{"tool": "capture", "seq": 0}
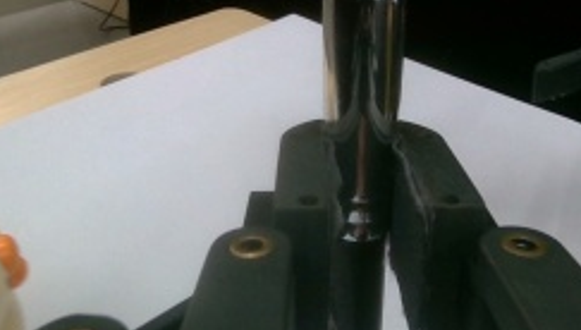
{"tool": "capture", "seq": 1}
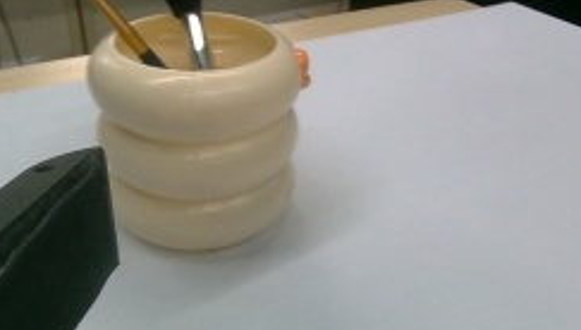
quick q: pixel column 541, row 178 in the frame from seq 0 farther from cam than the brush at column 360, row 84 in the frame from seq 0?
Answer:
Yes.
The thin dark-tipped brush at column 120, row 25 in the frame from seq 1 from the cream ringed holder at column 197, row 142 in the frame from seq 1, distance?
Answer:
It comes to 0.069 metres.
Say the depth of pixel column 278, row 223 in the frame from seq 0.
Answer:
About 0.076 metres.
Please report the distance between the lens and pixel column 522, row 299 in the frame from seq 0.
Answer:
It's roughly 0.060 metres from the lens.
